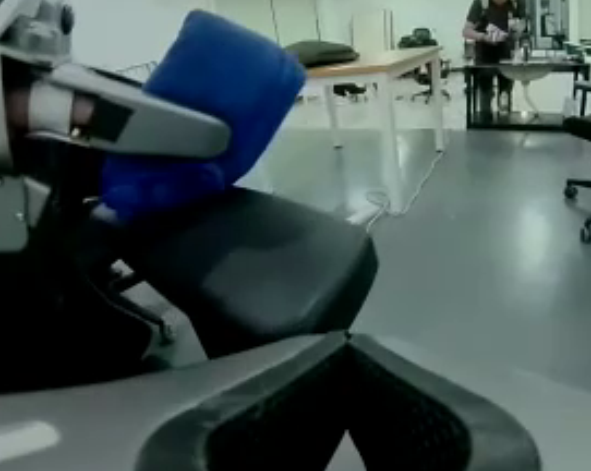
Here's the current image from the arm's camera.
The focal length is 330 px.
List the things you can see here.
Gripper jaws, a robot arm, a soft blue object, a black padded surface, tables, wheeled chairs, a white cable and a person.

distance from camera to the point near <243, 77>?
0.6 feet

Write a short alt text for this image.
Robot grippers near a blue cushion-like object

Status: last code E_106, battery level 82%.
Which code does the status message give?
The status message gives the code E_106.

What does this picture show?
A robot's gripper is in the foreground of a bright indoor room, with another gripper-like arm by a soft blue object over a black padded surface, and tables and a person in the background.

